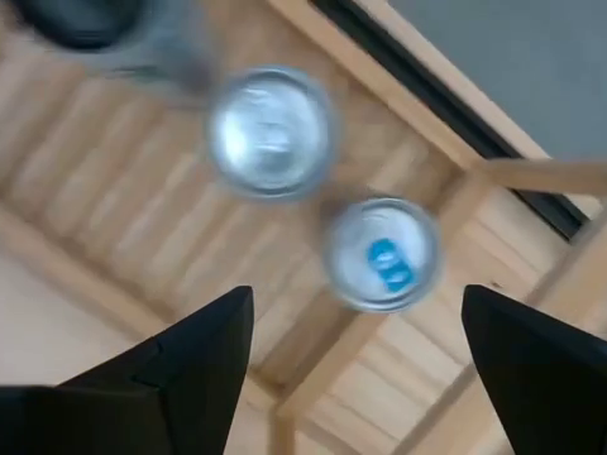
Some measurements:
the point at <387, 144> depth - 30.7 cm
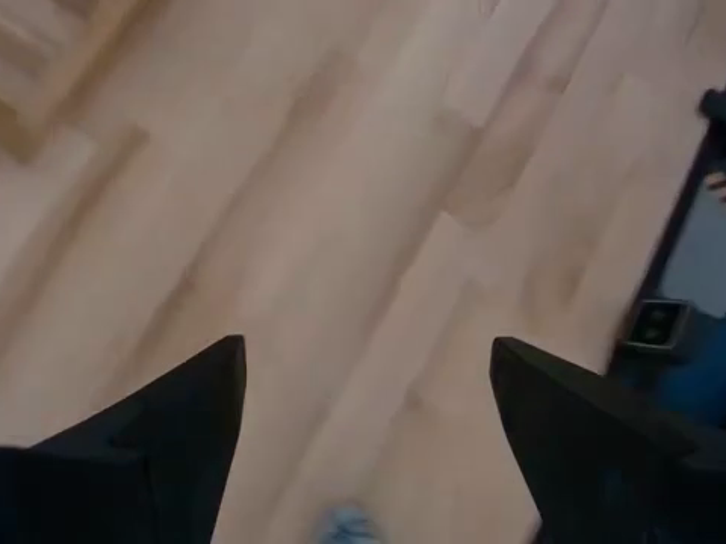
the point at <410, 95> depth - 39.7 cm
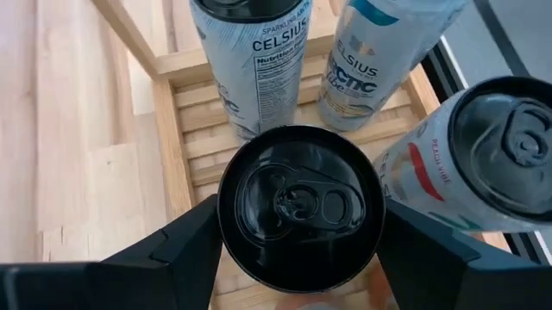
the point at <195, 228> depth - 7.6 cm
